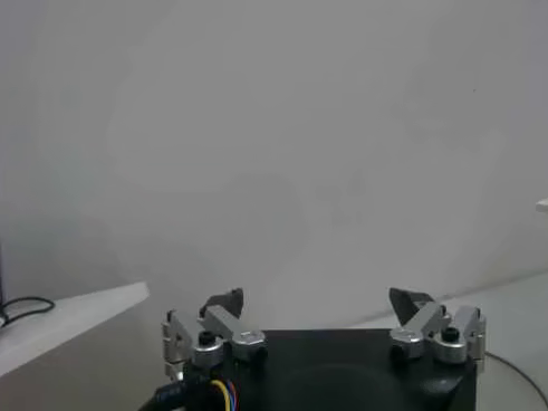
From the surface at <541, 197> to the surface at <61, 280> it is 89.1 cm.
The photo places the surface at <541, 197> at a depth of 57.0 cm.
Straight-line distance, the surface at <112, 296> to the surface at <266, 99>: 39.1 cm.
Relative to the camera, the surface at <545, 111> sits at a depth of 55.8 cm.
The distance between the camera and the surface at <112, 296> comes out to 45.0 cm.
